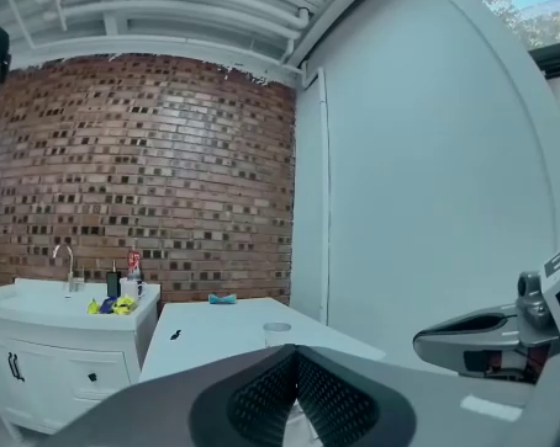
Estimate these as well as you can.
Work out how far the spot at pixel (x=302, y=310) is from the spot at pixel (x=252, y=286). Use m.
0.362 meters

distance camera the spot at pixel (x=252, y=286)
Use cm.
114.2 centimeters

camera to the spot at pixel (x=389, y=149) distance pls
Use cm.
68.2 centimeters

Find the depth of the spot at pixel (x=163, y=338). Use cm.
45.3 centimeters

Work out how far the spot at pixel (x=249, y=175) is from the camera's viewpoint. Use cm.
124.6 centimeters

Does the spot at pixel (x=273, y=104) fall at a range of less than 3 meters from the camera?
yes

